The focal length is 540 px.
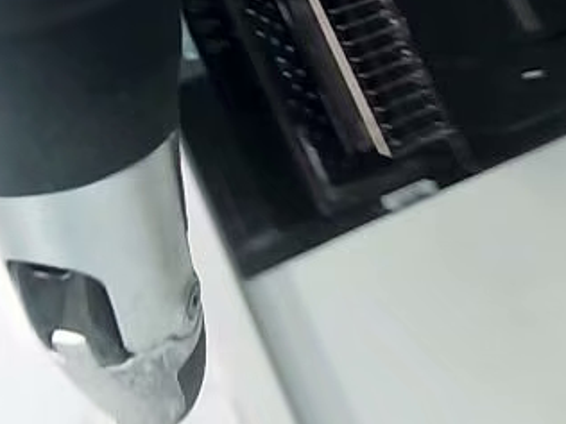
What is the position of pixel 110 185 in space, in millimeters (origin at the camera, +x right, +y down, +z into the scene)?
(-21, -3, 63)

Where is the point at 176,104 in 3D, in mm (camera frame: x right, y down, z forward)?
(-13, -14, 67)

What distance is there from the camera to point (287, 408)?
0.51 m

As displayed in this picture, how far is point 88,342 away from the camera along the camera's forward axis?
0.07 metres

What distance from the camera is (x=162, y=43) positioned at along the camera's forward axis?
5.9cm

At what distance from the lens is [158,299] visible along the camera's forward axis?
0.08 meters

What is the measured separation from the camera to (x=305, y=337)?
0.56 meters

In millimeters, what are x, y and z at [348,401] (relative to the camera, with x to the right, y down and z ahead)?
(61, 179, 545)

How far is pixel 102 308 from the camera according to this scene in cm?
7.2

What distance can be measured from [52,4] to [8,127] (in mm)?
15

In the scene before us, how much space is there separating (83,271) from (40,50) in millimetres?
29

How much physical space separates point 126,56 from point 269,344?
0.52 m

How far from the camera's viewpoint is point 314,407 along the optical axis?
1.779 ft

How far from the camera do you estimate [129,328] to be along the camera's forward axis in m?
0.08

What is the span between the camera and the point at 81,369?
0.08 m
